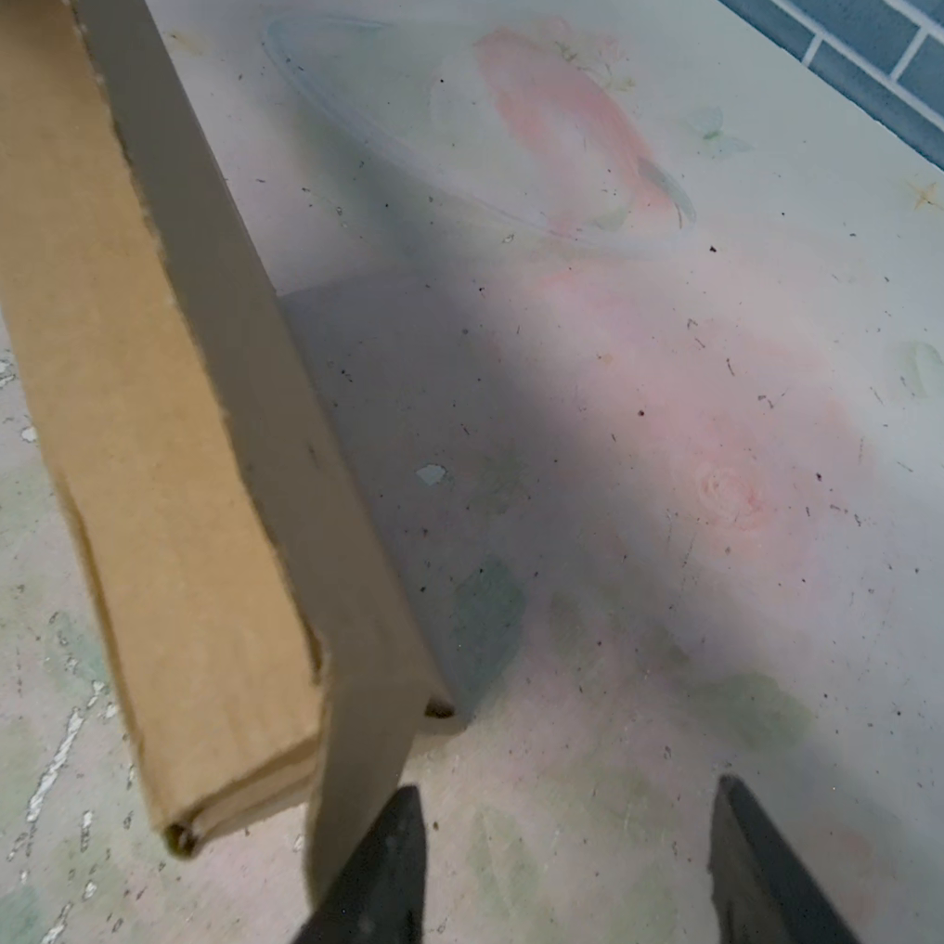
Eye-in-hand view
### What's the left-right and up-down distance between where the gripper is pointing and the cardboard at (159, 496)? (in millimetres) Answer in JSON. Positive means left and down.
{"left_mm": 72, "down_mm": -30}

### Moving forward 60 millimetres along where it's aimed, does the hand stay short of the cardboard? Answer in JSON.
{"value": false}

